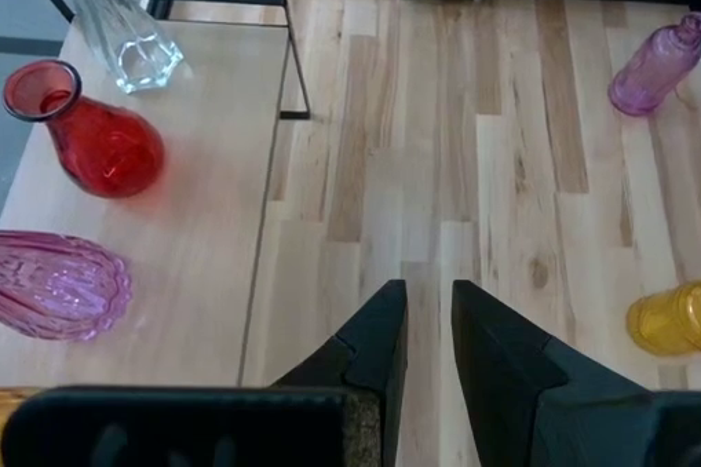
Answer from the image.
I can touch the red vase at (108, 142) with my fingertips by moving 20.9 cm to the left, 0.3 cm up and 20.9 cm forward.
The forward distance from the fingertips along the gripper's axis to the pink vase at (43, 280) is 13.7 cm.
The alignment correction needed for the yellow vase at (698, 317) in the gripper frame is 25.3 cm to the right and 15.2 cm down.
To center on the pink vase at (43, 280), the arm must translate left.
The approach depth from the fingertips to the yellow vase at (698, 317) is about 23.6 cm.
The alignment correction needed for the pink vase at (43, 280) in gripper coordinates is 21.9 cm to the left and 6.6 cm down.
